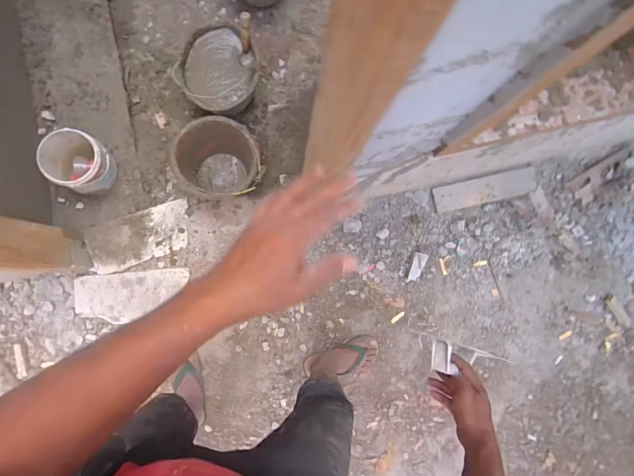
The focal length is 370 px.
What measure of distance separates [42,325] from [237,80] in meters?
1.063

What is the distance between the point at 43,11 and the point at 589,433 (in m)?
2.473

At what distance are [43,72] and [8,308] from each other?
0.853m

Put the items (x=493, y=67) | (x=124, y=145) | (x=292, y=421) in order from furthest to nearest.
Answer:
1. (x=124, y=145)
2. (x=292, y=421)
3. (x=493, y=67)

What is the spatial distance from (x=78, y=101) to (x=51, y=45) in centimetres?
22.2

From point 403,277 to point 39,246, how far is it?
1135mm

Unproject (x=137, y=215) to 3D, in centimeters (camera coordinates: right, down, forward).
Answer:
(-63.4, -7.9, 125.5)

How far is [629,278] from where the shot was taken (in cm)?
137.5

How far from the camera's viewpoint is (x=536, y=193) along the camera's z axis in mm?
1347

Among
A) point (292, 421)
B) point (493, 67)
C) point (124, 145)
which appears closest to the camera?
point (493, 67)

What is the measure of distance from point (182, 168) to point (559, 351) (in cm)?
146.8

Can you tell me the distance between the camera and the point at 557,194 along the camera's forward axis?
55.25 inches

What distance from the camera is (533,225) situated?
4.496 ft

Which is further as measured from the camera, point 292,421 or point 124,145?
point 124,145

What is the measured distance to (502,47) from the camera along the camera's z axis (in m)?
0.439

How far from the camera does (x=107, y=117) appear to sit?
1.282m

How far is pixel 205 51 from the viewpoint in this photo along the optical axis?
4.044 ft

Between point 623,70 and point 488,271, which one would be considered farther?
point 488,271

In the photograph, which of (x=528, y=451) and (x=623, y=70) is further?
(x=528, y=451)

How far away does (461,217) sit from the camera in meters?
1.353

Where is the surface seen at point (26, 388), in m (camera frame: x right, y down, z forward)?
(-0.229, 0.118, 0.276)

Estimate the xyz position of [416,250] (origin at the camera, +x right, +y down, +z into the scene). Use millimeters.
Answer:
(351, 44, 1324)

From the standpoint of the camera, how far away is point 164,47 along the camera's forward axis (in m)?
1.400
